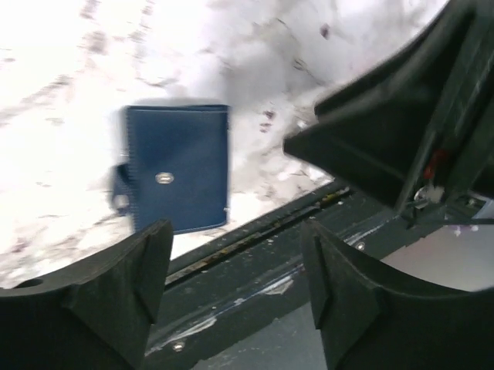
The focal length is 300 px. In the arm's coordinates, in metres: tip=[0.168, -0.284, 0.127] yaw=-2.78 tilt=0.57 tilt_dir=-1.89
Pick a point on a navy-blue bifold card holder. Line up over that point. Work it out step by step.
Navy-blue bifold card holder: at (172, 179)
Going straight down, the gripper lands at: (193, 163)
Offset right in the picture ≈ -0.017 m
Offset up in the picture ≈ -0.011 m
Picture right, in the arm's axes = (cos(yaw), sin(yaw)) = (cos(-2.78), sin(-2.78)) = (-0.935, -0.354)
Picture up, in the arm's axes = (-sin(yaw), cos(yaw)) = (0.354, -0.935)
Move = offset right × picture right + offset up × picture up = -0.017 × (-0.935, -0.354) + (-0.011) × (0.354, -0.935) = (0.012, 0.016) m
New position = tip + move = (0.168, -0.284) + (0.012, 0.016) = (0.180, -0.268) m
Length of the move = √(0.012² + 0.016²) = 0.02000 m
Lined up before moving (within 0.02 m)? 0.02000 ≥ 0.02, so no
